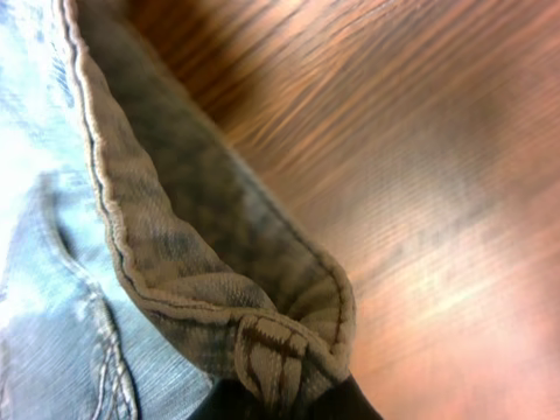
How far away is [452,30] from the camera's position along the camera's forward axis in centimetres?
14.2

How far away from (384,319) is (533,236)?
0.279 feet

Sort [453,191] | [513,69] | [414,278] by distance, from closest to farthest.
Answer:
[513,69] → [453,191] → [414,278]

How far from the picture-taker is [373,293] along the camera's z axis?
202 millimetres

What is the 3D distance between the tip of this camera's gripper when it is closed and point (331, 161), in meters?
0.100

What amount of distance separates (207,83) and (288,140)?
0.145ft

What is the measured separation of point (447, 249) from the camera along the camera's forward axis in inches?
7.19

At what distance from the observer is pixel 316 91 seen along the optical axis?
0.529 feet

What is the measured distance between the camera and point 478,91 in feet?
0.490

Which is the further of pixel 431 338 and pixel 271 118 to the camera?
pixel 431 338

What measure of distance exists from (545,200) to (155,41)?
18.4 cm

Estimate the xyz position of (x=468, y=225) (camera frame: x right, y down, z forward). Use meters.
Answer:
(0.088, 0.007, 0.175)

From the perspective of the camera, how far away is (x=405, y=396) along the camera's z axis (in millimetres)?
232

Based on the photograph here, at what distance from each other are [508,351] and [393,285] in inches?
2.95

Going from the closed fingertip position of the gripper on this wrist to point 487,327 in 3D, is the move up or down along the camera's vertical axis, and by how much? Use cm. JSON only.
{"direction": "down", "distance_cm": 2.8}

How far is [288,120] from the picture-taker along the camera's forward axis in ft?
0.555

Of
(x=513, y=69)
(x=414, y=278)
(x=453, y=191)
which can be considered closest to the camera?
(x=513, y=69)

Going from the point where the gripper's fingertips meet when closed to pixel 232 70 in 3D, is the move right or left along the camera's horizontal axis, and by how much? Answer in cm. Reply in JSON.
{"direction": "left", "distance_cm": 2.2}

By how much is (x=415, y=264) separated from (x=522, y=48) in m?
0.104

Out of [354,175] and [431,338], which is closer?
[354,175]

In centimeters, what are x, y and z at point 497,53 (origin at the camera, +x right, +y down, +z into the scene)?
(8.3, -6.0, 14.2)

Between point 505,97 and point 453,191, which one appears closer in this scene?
point 505,97

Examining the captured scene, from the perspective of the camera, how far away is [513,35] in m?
0.139

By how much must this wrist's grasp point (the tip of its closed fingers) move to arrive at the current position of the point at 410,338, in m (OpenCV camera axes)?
(0.072, 0.038, 0.116)

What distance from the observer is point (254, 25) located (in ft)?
0.506

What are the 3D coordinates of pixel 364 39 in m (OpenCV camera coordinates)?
(0.034, -0.068, 0.149)

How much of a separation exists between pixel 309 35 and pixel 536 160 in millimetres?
108
